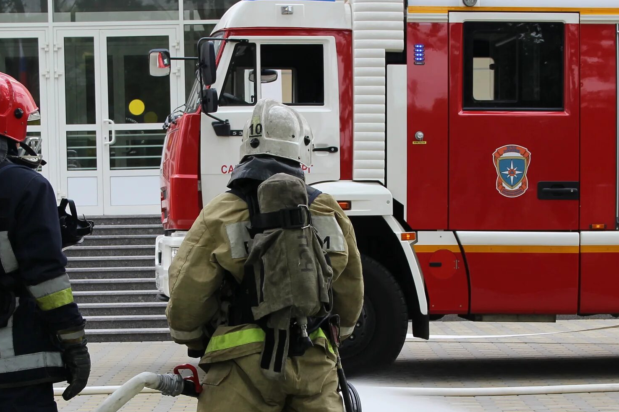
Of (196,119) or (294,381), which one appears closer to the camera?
(294,381)

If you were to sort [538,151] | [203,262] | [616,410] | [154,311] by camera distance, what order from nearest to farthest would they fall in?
[203,262] → [616,410] → [538,151] → [154,311]

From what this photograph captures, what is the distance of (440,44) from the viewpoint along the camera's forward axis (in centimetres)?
1023

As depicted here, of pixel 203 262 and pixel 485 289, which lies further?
pixel 485 289

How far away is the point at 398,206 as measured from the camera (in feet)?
33.4

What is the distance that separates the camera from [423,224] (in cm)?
1017

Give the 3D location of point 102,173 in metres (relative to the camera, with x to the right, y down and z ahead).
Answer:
(-3.19, -0.50, 19.02)

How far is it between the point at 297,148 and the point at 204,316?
0.73 m

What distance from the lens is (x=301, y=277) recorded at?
14.3 ft

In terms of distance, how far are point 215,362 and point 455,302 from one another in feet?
19.3

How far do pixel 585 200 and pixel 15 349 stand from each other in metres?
6.96

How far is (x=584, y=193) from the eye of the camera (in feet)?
33.8

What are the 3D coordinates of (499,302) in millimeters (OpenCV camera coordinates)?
(1576, 803, 10245)

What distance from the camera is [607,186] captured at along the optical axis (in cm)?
1033

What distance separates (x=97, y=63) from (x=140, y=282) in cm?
506

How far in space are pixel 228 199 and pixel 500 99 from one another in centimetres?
615

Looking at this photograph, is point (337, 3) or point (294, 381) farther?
point (337, 3)

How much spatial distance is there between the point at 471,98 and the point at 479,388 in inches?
96.3

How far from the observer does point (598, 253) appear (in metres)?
10.3

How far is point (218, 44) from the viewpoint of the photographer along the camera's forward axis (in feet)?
33.5

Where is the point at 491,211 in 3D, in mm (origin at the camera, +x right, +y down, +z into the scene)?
(1500, 51, 10229)

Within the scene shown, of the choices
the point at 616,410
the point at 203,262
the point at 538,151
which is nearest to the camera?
the point at 203,262

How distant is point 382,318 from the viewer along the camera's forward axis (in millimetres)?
10097
